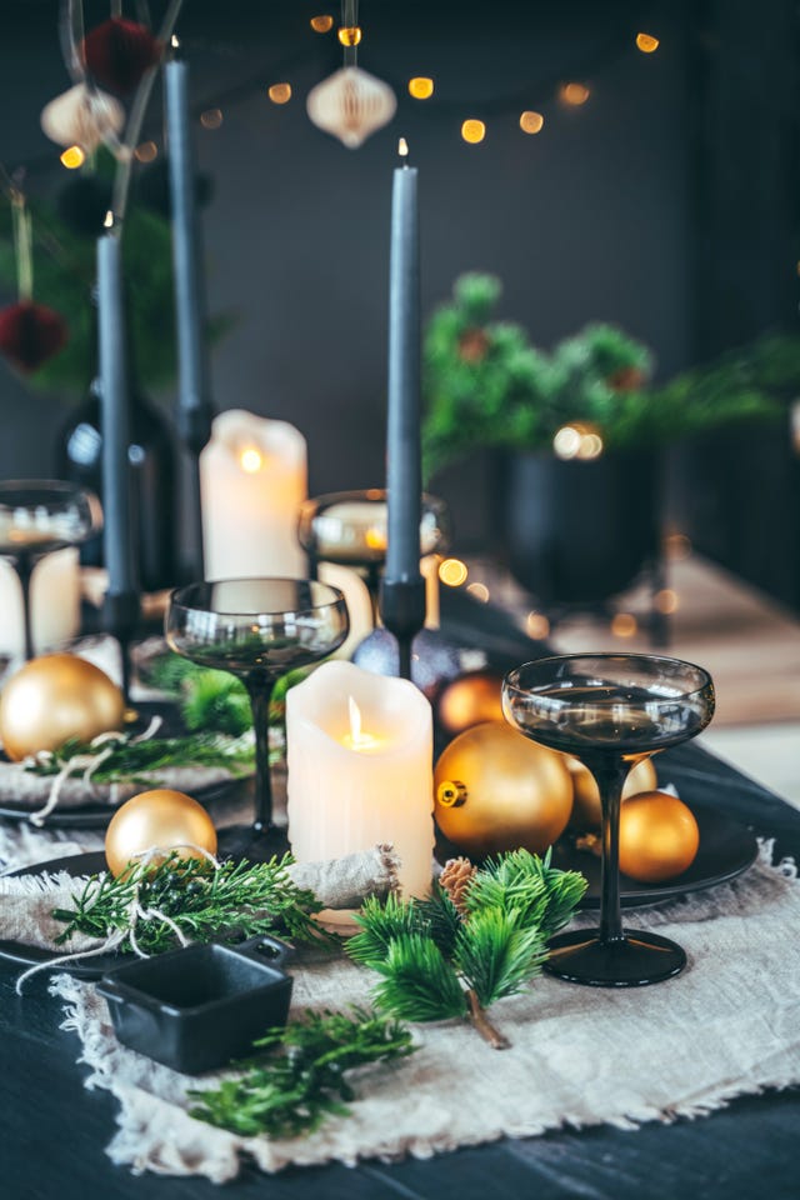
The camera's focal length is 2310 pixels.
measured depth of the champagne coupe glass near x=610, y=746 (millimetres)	1032
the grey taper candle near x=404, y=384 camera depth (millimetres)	1174
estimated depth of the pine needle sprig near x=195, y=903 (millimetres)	1056
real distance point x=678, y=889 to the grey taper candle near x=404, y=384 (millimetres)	289
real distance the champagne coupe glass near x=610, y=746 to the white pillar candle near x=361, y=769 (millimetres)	127
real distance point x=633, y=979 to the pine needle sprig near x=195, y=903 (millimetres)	202
